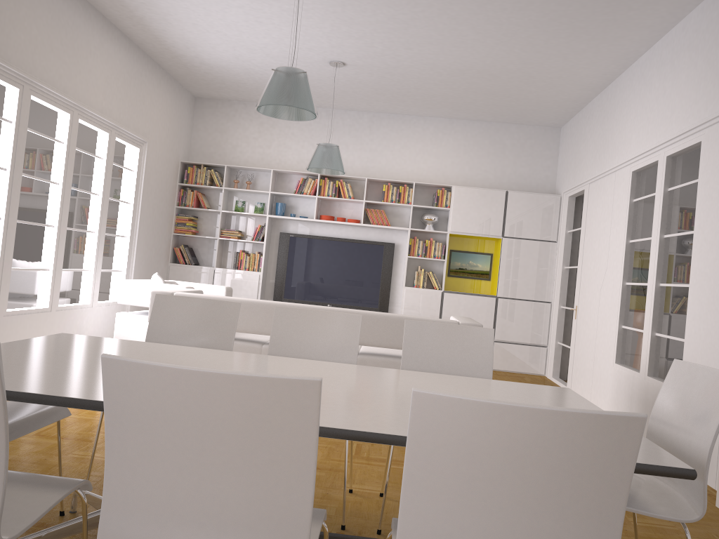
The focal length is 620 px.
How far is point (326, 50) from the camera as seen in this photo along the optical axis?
22.0 feet

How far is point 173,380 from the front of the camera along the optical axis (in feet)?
4.20

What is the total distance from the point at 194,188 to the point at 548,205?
5059 mm

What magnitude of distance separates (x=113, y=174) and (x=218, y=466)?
20.7 feet

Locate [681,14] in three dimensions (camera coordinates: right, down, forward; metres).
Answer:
(2.62, -1.97, 5.06)

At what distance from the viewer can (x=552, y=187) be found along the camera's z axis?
8913mm

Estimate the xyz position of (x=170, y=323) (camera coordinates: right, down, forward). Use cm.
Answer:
(-102, 36, 335)

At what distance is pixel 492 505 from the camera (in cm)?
130

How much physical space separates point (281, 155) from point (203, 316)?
607cm

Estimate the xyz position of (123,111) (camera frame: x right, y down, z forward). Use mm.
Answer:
(-2646, -1624, 6994)

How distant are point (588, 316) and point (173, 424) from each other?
6.26m

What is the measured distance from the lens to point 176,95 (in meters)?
8.50

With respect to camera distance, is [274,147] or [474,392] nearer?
[474,392]

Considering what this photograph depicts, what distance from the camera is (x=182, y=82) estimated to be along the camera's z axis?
28.0 ft

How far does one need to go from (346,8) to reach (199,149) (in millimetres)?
4332

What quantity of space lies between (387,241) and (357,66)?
2701 millimetres

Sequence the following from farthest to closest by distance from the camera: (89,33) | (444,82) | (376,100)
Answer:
(376,100), (444,82), (89,33)

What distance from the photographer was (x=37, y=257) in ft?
18.6

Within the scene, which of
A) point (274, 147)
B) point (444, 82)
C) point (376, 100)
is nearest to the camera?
point (444, 82)

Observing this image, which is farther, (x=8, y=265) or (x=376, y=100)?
(x=376, y=100)

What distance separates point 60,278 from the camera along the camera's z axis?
6.02m

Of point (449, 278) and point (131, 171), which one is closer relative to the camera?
point (131, 171)

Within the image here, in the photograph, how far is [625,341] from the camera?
584cm
